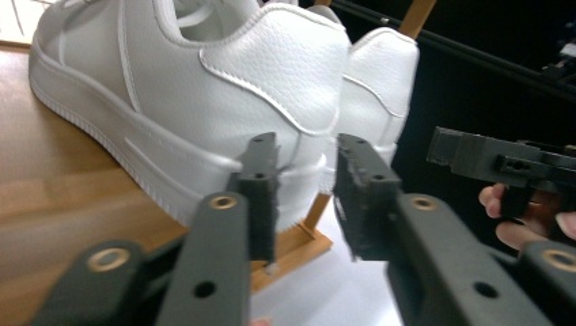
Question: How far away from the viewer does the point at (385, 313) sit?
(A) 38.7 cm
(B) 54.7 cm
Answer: (A)

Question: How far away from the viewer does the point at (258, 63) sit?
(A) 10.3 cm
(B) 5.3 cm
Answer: (A)

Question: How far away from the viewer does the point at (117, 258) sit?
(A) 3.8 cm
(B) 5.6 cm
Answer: (B)

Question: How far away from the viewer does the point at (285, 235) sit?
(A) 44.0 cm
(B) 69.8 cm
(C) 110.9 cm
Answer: (A)

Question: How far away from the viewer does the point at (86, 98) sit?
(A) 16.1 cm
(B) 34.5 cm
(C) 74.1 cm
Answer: (A)

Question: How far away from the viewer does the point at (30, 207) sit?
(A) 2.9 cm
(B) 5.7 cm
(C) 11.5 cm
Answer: (C)

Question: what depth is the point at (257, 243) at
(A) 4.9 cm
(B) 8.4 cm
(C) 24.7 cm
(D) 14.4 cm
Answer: (B)

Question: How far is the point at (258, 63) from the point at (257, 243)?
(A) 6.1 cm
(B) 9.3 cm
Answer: (A)

